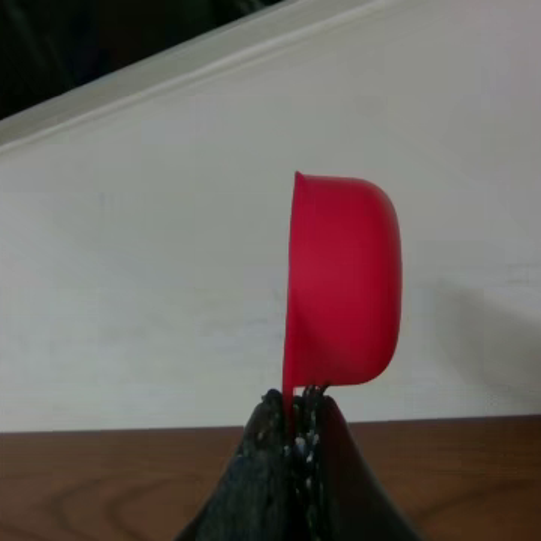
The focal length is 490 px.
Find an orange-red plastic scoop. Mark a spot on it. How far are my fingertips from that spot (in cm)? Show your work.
Where the fingertips would meet: at (285, 446), depth ≈ 9.5 cm
Orange-red plastic scoop: at (343, 316), depth ≈ 9.3 cm
Forward = object depth - fingertip depth = 9.3 - 9.5 = -0.2 cm
Right of the fingertips ≈ 1.1 cm
Down from the fingertips ≈ -2.6 cm
Straight-line distance = √(forward² + right² + down²) = √((-0.2)² + 1.1² + (-2.6)²) = 2.8 cm
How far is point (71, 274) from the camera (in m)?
0.49
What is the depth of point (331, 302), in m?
0.09
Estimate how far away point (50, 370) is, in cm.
59.1
